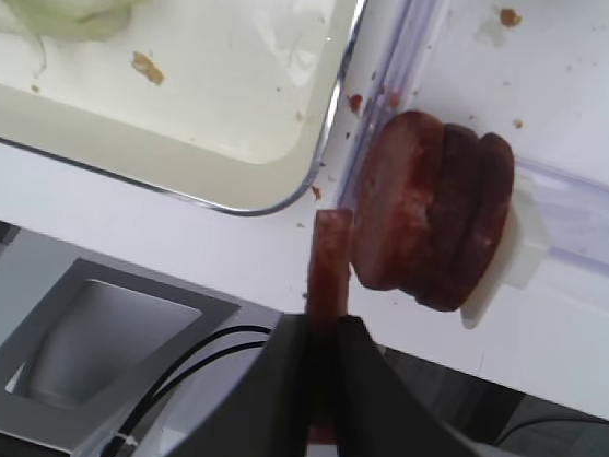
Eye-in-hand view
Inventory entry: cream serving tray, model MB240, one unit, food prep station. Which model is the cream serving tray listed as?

Model MB240

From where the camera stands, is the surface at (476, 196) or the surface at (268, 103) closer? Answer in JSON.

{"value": "surface at (476, 196)"}

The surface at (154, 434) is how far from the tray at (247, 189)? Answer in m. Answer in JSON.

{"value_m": 0.274}

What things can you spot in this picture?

There's a cream tray with something pale green in it, a stack of reddish-brown slices, a pale piece beside them, a grey metallic-looking container, black cables and a dark gripper.

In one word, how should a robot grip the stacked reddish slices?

Gently

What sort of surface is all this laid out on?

It's a white tabletop scattered with small reddish and brown crumbs.

